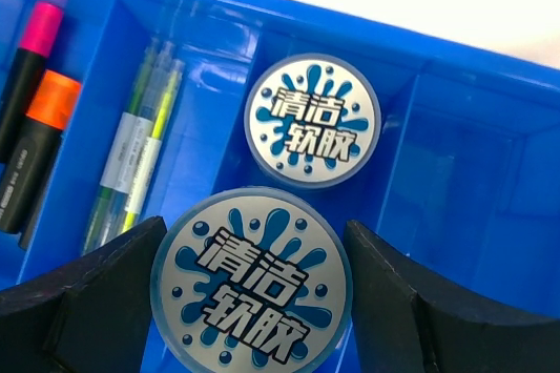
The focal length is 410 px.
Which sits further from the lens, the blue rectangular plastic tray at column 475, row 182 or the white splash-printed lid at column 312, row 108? The blue rectangular plastic tray.
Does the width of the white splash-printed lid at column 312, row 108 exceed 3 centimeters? Yes.
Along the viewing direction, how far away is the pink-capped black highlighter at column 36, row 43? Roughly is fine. 26 centimeters.
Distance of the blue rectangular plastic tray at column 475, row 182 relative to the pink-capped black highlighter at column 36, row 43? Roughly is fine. 29 centimeters.
